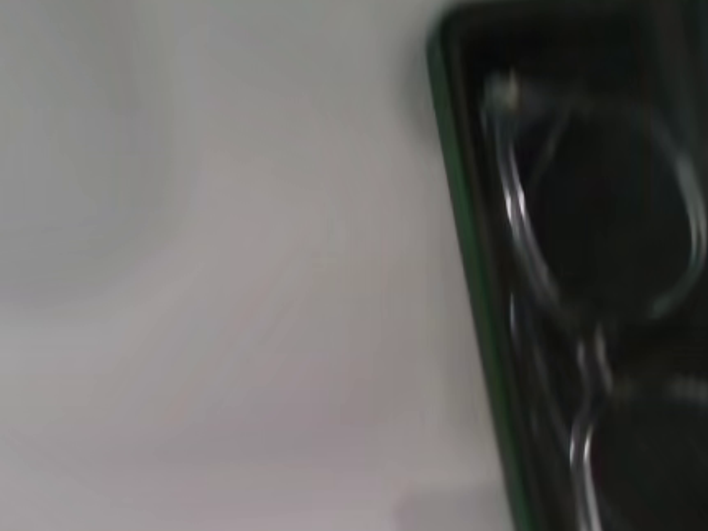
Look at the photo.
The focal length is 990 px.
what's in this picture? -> A blurry close view of a dark, green-edged case or tray holding what looks like a pair of thin-framed glasses, next to a pale surface.
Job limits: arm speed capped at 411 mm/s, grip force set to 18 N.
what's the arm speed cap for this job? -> 411 mm/s
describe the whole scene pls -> The image is blurry, with a plain whitish surface filling the left and middle. On the right is a dark container with a green rim, cut off by the frame edge. Inside it are shiny, thin curved frames that look like a pair of glasses.
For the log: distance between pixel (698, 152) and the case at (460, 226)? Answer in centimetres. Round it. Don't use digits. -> Six centimetres.
